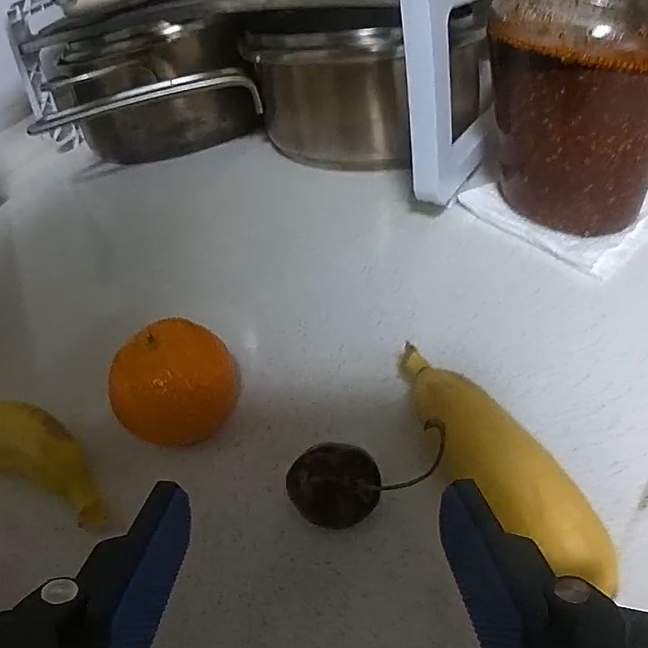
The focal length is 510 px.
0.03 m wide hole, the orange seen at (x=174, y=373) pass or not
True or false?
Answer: False
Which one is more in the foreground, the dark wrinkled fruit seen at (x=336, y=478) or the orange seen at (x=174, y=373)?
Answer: The dark wrinkled fruit
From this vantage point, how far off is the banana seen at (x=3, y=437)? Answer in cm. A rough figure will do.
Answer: 17 cm
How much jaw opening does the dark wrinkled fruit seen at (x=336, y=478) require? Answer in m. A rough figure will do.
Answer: 0.03 m
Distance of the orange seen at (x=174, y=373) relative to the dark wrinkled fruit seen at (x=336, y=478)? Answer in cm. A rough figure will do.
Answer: 7 cm
